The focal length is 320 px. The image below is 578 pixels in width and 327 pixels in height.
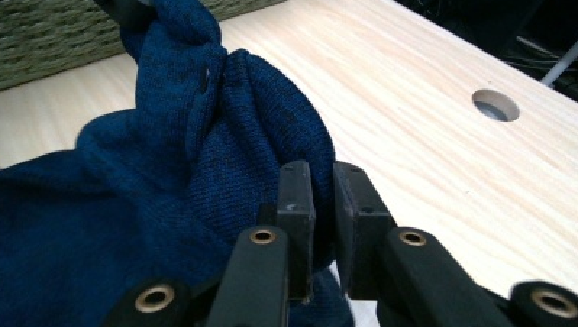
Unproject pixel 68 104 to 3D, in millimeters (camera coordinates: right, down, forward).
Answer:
(-203, -54, 287)

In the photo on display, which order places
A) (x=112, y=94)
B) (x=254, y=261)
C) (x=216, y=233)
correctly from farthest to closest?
(x=112, y=94) > (x=216, y=233) > (x=254, y=261)

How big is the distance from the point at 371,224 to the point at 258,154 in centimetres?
5.1

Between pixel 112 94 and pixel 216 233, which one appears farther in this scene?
pixel 112 94

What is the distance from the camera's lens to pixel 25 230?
0.203 metres

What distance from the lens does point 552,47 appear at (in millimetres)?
1615

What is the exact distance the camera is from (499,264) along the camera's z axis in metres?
0.230

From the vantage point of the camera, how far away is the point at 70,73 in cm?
31.1

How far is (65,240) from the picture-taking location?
20.3 cm

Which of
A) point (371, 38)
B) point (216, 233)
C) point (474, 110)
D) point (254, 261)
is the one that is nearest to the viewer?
point (254, 261)

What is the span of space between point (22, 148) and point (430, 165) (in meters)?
0.346

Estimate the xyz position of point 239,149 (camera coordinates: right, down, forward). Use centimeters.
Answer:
(-1.8, -0.5, 11.8)

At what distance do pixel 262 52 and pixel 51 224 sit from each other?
0.846 ft

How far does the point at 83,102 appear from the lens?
0.290 m

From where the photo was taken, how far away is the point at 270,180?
11.2cm

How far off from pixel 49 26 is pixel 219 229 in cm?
29.0

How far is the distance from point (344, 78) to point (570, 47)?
6.117 ft

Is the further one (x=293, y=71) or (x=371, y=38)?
(x=371, y=38)

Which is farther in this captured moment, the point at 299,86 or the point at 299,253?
the point at 299,86

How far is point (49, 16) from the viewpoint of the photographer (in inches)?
10.71

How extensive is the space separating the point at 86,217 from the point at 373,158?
0.743ft

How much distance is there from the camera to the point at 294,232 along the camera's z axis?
7.6 cm

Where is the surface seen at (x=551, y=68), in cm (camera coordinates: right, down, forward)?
(130.6, -47.3, 156.3)
